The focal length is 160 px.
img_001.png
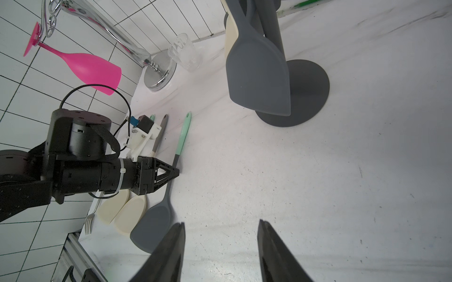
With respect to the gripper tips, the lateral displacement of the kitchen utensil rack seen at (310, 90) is 0.167m to the right.
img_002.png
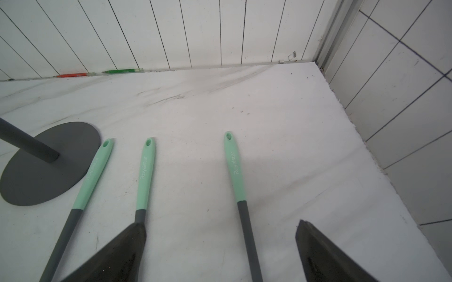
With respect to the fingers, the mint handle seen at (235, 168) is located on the right.
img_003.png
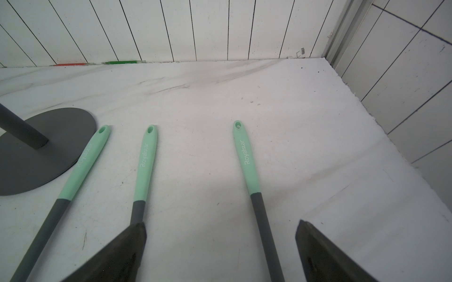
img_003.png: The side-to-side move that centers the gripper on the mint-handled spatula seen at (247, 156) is 0.034m to the right.
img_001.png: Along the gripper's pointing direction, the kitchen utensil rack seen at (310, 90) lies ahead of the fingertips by 0.241m.
